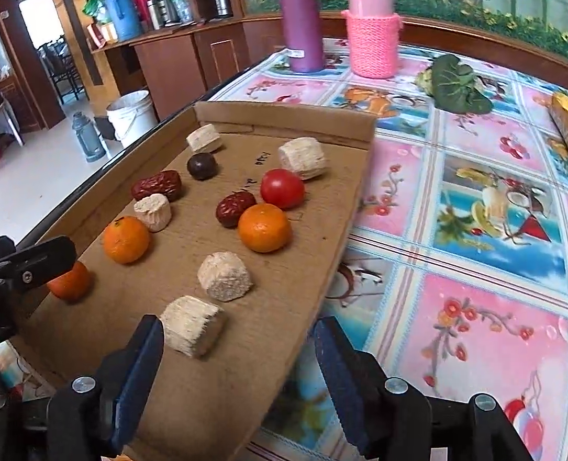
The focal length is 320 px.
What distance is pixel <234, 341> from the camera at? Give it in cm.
Around 17.0 centimetres.
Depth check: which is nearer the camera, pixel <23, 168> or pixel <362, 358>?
Pixel <362, 358> is the nearer one.
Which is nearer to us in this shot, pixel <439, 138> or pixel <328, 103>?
The nearer one is pixel <439, 138>.
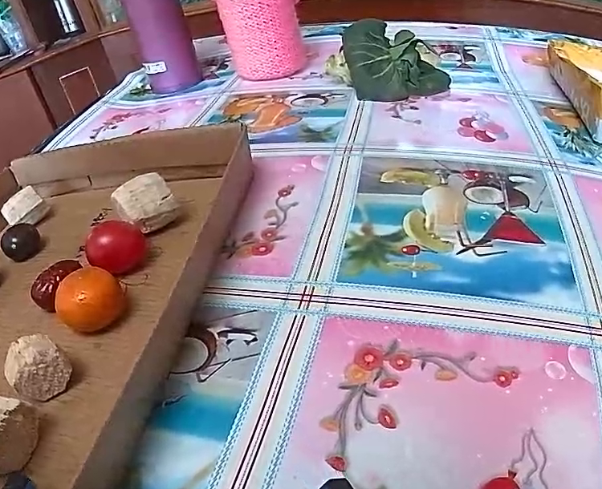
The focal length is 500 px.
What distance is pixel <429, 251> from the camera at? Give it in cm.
Around 25.0 centimetres.
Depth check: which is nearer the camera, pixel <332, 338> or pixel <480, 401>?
Pixel <480, 401> is the nearer one.
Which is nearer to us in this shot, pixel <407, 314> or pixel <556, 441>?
The nearer one is pixel <556, 441>.
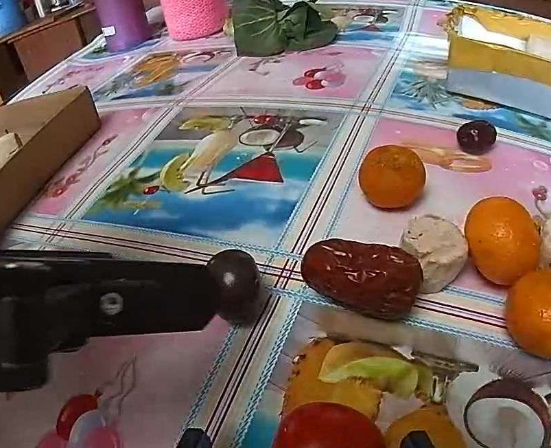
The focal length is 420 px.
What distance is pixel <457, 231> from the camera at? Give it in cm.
Around 15.9 centimetres.
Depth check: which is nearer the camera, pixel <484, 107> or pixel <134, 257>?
Pixel <134, 257> is the nearer one.
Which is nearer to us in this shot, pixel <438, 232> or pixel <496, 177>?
The nearer one is pixel <438, 232>.
